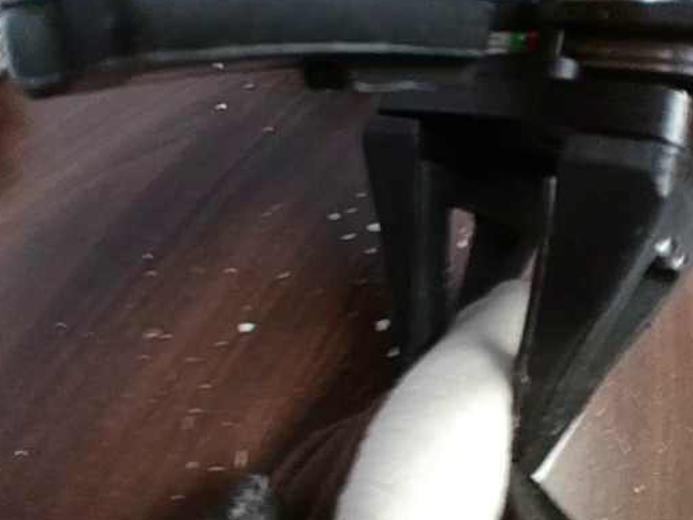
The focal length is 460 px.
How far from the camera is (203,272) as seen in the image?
0.452ft

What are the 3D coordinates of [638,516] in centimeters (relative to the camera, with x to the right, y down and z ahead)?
(9.3, 8.4, 11.0)

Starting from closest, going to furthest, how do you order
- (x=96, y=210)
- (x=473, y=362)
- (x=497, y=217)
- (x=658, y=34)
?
(x=658, y=34) → (x=473, y=362) → (x=497, y=217) → (x=96, y=210)

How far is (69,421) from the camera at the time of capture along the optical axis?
0.332ft

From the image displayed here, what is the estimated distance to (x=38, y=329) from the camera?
0.114 m

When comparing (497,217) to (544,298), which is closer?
(544,298)

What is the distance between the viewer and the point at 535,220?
4.75 inches

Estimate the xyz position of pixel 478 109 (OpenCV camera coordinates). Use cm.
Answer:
(2.6, -3.0, 8.3)

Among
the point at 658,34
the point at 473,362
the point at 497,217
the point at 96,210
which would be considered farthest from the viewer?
the point at 96,210

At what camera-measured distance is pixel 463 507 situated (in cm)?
6.4

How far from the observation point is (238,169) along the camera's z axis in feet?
0.549

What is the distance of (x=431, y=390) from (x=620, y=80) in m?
0.068

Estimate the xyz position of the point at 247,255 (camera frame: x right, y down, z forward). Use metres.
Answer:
(-0.032, -0.002, 0.145)

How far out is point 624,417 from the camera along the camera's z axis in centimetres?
13.2

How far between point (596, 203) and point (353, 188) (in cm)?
11.7

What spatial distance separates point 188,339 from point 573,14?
0.122m

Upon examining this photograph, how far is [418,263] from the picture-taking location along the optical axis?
10.4 cm

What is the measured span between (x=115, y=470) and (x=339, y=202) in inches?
4.57

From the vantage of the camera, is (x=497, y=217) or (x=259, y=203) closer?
(x=497, y=217)

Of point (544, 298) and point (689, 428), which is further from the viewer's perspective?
point (689, 428)

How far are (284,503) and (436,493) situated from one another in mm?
53

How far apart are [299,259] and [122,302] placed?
58 millimetres

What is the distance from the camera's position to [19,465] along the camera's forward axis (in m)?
0.090
